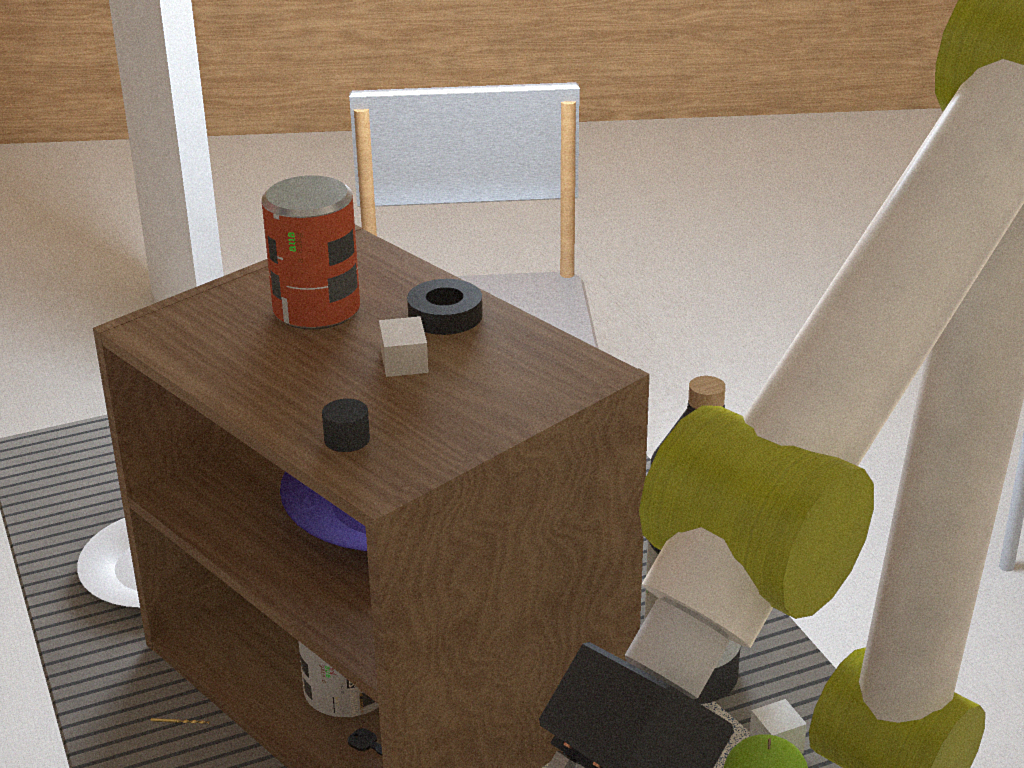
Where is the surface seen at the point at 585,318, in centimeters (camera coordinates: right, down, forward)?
(13.7, -12.2, 305.3)

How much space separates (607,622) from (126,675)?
1.512ft

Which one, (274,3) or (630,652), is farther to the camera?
(274,3)

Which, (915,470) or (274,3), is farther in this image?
(274,3)

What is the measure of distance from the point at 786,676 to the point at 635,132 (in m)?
3.598

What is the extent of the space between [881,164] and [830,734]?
370.6 cm

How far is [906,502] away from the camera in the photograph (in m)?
1.141

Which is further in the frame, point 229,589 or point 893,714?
point 229,589

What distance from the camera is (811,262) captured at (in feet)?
13.844

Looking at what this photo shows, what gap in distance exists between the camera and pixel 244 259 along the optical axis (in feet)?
14.019

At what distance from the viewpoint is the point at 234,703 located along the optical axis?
1465mm

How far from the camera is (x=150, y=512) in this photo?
4.691ft

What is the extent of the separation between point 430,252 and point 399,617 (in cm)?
314.4

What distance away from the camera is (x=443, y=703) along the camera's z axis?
127.4 cm

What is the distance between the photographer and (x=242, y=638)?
5.054 ft

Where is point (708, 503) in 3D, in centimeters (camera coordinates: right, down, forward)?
(10.8, 6.6, 90.0)

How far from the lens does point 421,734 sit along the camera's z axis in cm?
126.9

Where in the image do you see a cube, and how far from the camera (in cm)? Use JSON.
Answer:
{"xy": [779, 723], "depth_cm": 140.3}
